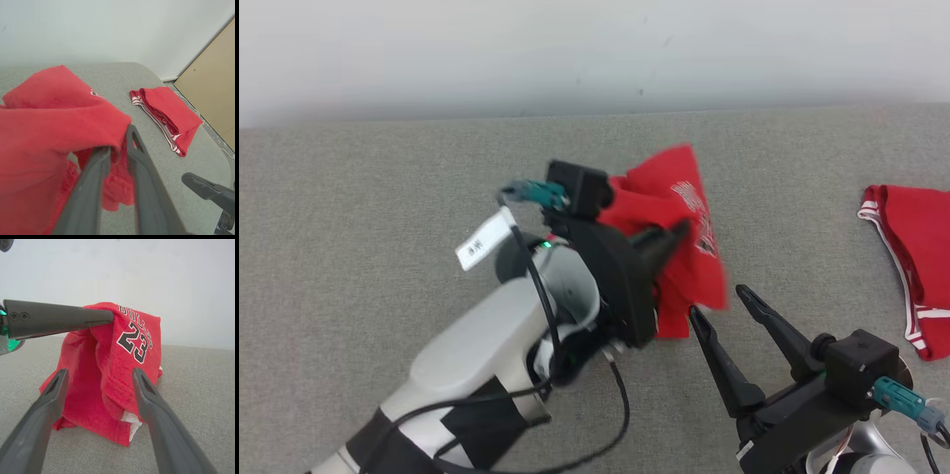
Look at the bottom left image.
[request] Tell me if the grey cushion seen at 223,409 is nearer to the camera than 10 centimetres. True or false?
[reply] False
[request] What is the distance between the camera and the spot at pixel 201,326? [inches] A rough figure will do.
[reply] 19 inches
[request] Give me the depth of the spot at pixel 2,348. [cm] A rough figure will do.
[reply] 11 centimetres
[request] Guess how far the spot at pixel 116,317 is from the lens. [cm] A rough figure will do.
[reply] 15 centimetres
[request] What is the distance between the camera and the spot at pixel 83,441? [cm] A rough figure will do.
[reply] 21 centimetres
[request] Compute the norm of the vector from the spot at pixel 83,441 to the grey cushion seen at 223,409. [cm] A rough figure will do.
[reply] 20 centimetres
